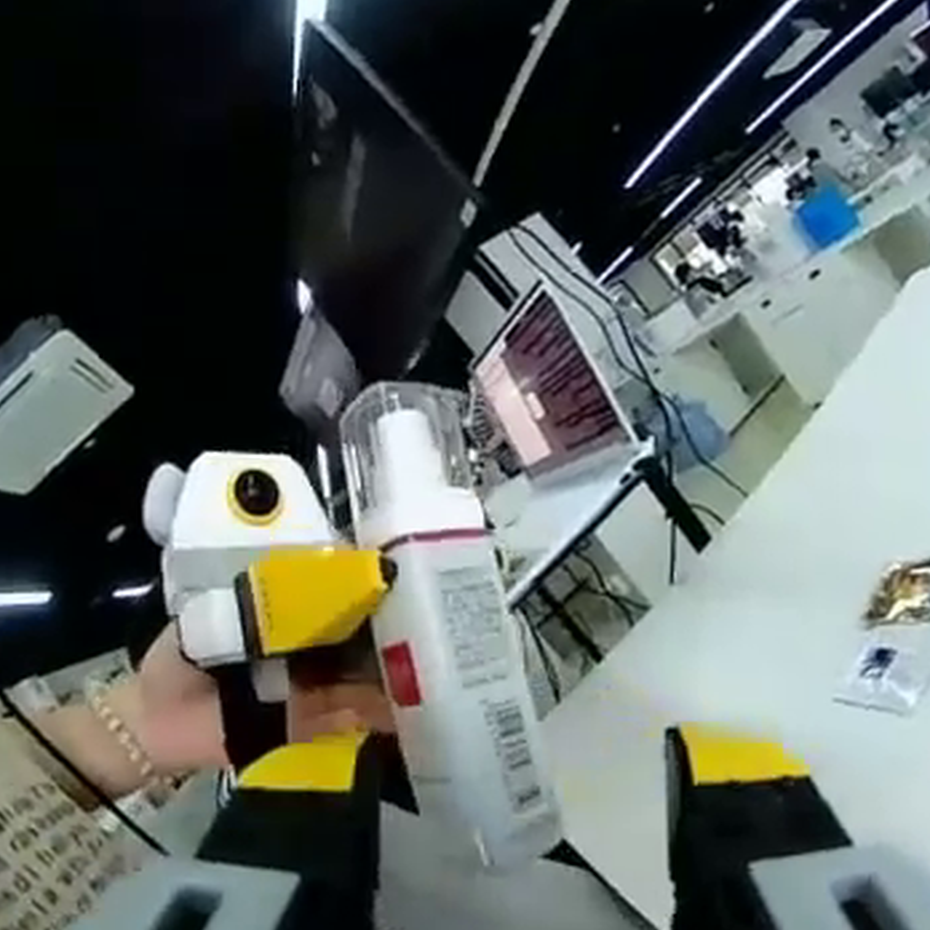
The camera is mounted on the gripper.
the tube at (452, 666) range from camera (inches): 4.6
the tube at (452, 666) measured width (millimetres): 31
